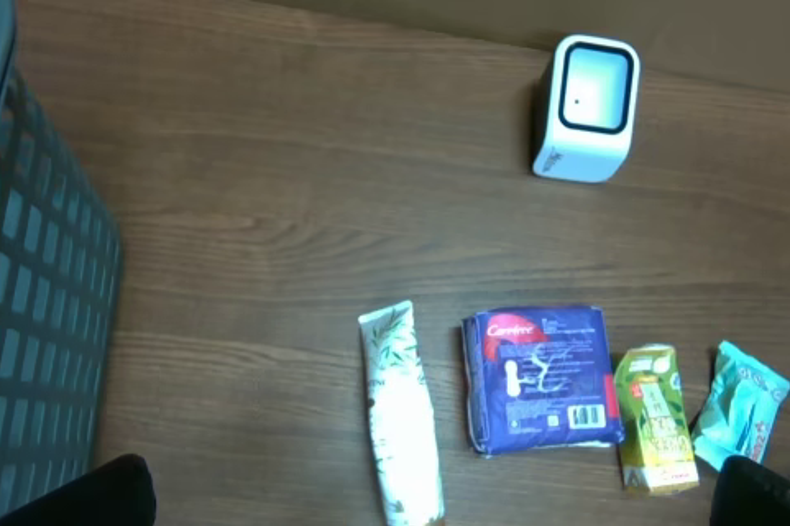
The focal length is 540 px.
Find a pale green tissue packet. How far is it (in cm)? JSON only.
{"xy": [748, 387], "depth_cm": 51.9}
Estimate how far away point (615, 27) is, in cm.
58.5
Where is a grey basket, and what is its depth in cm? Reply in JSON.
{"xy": [12, 253], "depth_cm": 27.9}
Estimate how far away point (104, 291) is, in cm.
43.7
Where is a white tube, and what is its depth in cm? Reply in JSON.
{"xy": [398, 393], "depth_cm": 44.9}
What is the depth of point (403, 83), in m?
0.58
